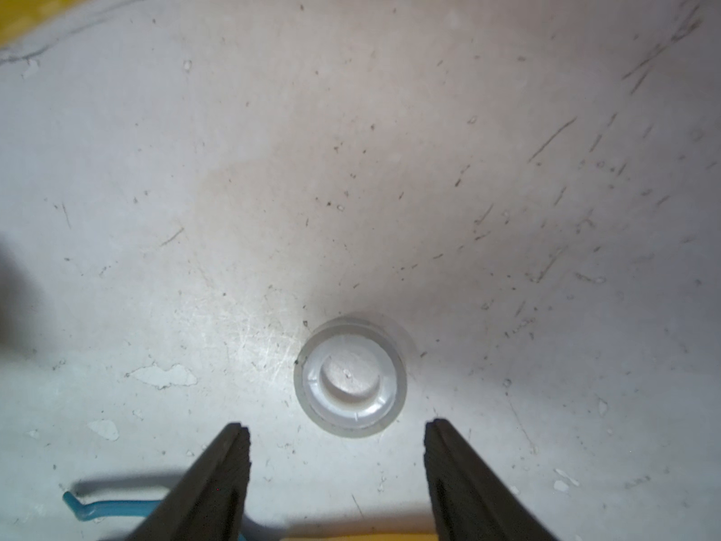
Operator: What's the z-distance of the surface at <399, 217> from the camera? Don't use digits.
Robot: Twelve centimetres.
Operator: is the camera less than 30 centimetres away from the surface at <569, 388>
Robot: Yes.
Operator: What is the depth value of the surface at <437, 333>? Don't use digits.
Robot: Thirteen centimetres.
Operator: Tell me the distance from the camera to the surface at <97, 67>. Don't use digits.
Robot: Twelve centimetres.
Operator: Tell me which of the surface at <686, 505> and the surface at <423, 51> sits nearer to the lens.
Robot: The surface at <423, 51>.
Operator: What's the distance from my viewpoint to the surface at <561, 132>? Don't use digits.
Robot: Twelve centimetres.
